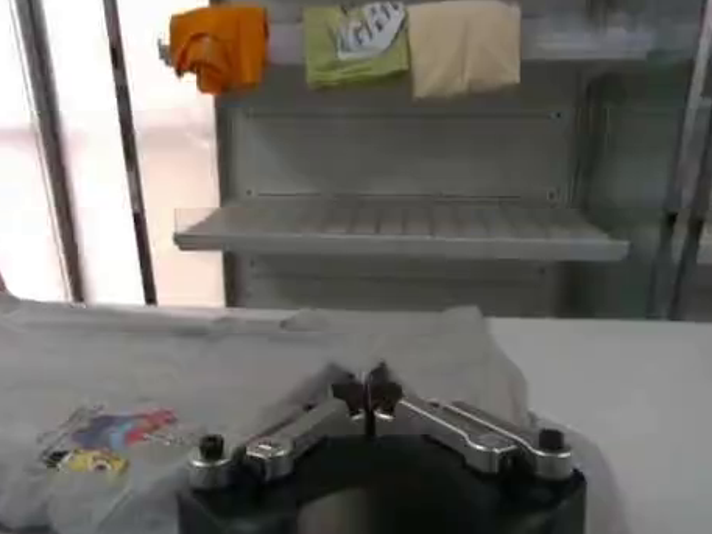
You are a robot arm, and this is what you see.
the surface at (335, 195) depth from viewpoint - 1.4 m
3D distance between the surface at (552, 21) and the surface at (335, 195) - 0.7 m
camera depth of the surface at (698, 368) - 0.4 m
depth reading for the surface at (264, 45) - 1.0 m
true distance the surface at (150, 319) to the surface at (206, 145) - 1.2 m
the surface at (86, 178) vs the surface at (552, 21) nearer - the surface at (552, 21)
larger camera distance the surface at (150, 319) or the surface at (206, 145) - the surface at (206, 145)
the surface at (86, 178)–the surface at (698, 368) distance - 1.8 m
